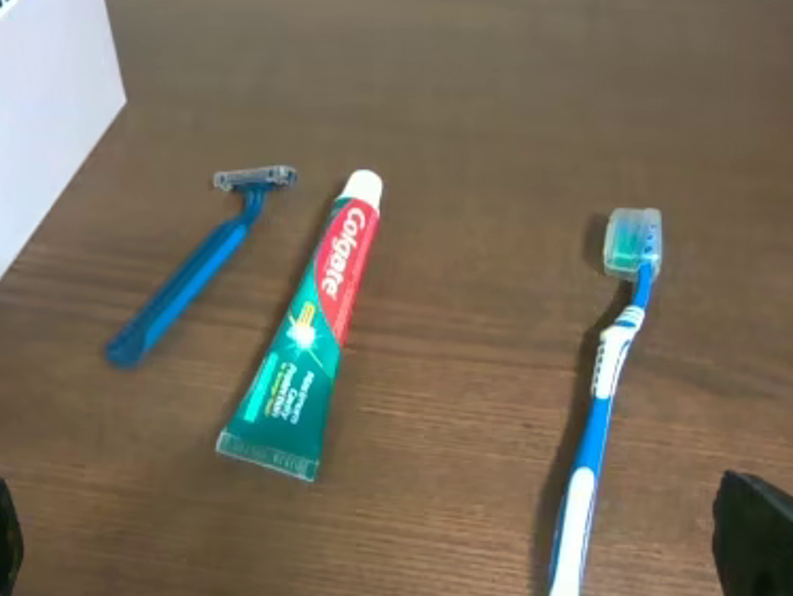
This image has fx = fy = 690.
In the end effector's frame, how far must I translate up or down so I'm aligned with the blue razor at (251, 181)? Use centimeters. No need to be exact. Down: 3 centimetres.
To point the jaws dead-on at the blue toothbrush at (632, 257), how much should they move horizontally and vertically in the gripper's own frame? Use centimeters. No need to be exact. Right: 12 centimetres, down: 5 centimetres.
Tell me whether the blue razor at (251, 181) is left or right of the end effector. Left.
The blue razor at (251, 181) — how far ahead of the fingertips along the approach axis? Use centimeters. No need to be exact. 25 centimetres.
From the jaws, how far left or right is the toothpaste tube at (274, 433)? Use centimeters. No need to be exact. Left: 3 centimetres.
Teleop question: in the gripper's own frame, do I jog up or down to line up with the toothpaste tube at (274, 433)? Down.
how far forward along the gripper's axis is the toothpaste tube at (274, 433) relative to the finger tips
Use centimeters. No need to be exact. 12 centimetres.
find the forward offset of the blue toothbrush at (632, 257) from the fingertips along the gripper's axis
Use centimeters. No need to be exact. 20 centimetres.
